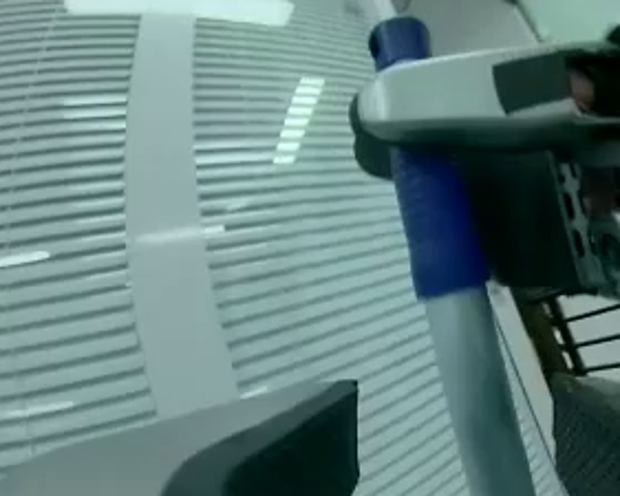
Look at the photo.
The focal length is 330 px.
[request] Of the two, the point at (199, 223) and the point at (340, 144), which is closest to the camera?
[reply] The point at (199, 223), by the look of it.
[request] Of the two, the point at (365, 481) and the point at (314, 203), which is closest to the camera?
[reply] The point at (365, 481), by the look of it.
[request] How distant is the point at (365, 481) from the point at (340, 144)?
[reply] Somewhere around 0.496 m.
[request] How far is it from the point at (166, 133) over to the point at (314, 203)?
[reply] 0.228 m or so.
[request] Quick one: depth of the point at (166, 133)?
[reply] Estimated at 0.467 m.
[request] I want to know how far the point at (219, 144) is from the camera.
[reply] I'd estimate 0.491 m.
